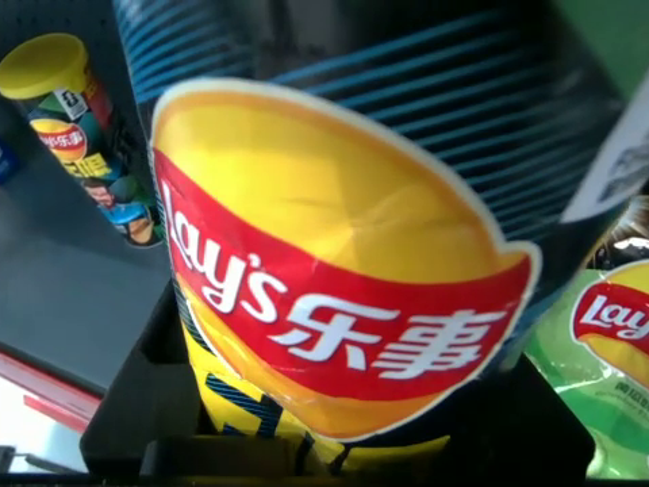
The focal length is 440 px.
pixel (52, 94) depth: 28.0 cm.
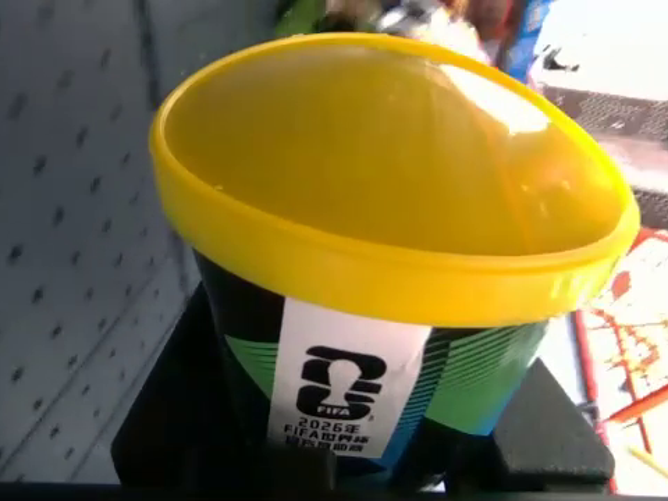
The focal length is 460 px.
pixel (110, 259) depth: 21.4 cm.
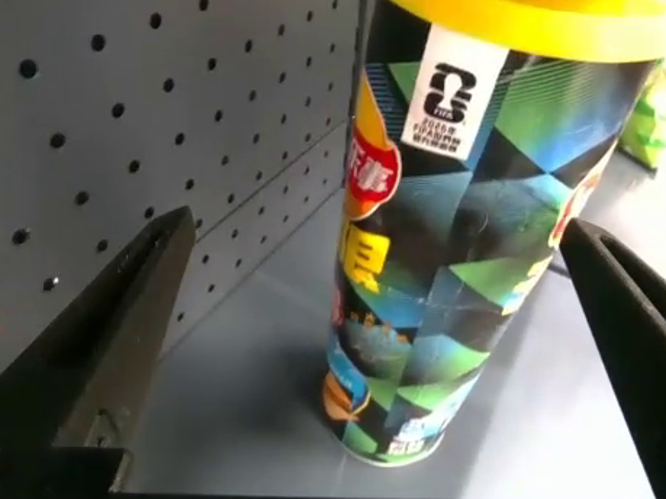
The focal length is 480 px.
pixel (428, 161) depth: 11.3 cm.
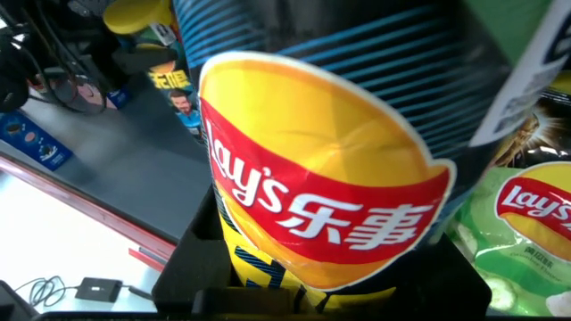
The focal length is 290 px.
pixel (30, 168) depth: 51.3 cm.
